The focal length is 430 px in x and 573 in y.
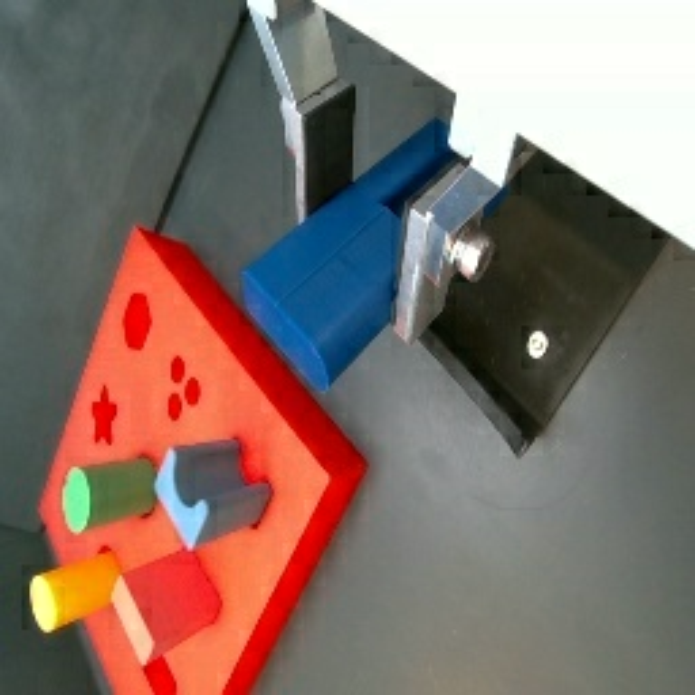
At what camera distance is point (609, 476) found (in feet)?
0.71

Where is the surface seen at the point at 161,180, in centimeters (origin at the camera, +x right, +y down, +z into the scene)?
(-15.9, -11.4, 37.9)

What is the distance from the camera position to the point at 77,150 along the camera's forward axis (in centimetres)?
36.0

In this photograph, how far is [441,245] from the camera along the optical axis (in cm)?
10.8

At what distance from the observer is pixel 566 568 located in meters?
0.22

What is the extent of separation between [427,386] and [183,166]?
0.892 ft

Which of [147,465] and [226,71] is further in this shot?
[226,71]

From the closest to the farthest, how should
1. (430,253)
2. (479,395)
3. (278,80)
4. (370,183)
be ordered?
(430,253) < (278,80) < (370,183) < (479,395)

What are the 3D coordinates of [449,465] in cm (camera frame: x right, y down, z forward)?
(6.6, 5.2, 25.6)

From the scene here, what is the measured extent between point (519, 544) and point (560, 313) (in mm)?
98

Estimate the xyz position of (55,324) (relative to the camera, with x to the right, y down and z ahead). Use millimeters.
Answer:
(-272, -19, 405)

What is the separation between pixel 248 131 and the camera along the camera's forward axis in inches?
13.74

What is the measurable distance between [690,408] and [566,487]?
63 mm

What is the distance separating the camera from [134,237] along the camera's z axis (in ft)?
1.11

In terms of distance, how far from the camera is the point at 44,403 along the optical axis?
42.8 centimetres

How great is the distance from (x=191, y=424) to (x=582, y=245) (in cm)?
25.5

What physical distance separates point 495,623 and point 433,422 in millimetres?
91

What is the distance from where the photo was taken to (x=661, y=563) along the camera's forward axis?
0.667 ft

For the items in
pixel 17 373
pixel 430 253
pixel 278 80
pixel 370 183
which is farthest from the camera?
pixel 17 373

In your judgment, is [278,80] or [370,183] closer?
[278,80]

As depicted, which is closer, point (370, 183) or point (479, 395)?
point (370, 183)

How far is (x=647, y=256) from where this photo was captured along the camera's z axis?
19.8cm

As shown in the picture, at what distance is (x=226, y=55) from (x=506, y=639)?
1.271ft
